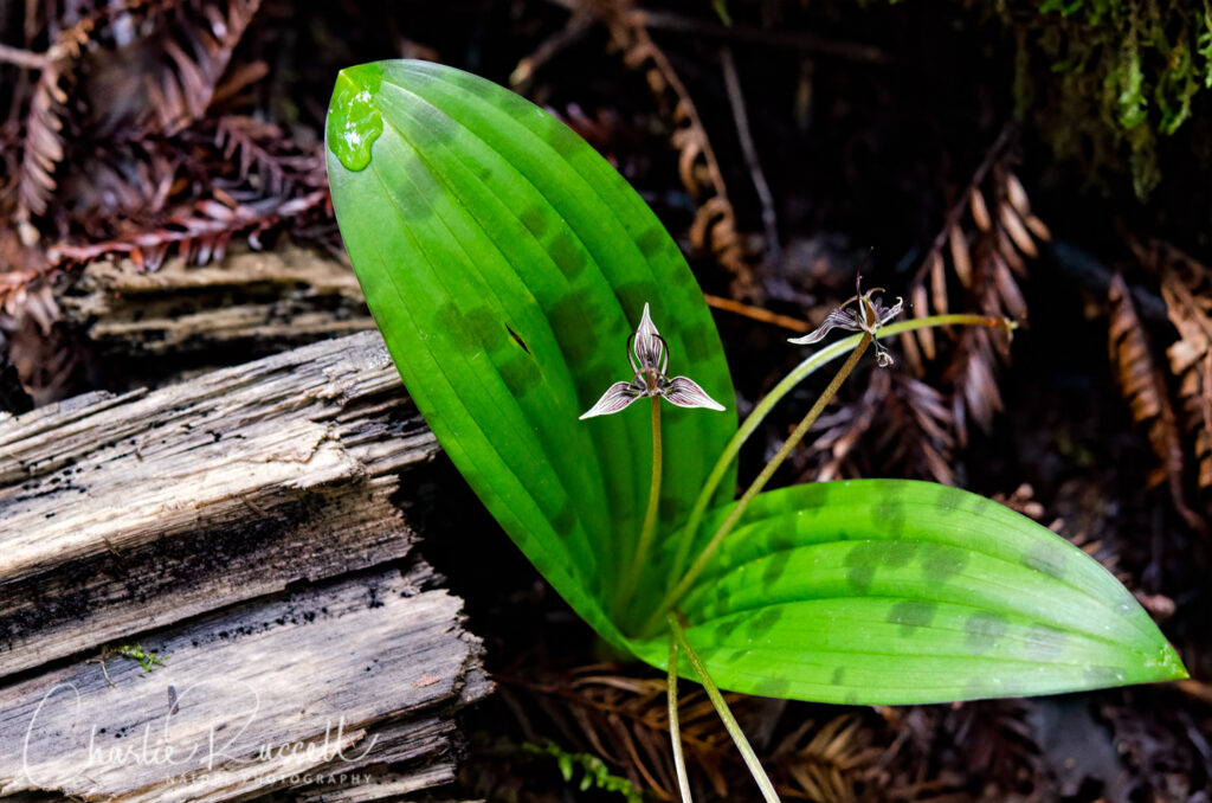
Query: Grasp planning: width of the decaying log located at (216, 304)?
Result: 0.8 inches
Query: the green leaf located at (524, 313) how wide
Result: 2.4 inches
Query: the thin flower stalk located at (788, 389) how wide
Result: 0.1 inches
Query: Please give distance of the twig located at (764, 36) from the green leaf located at (524, 313).
Result: 5.3 inches
Query: Do you think the decaying log located at (216, 304) or the green leaf located at (524, 313) is closer to the camera?
Result: The green leaf
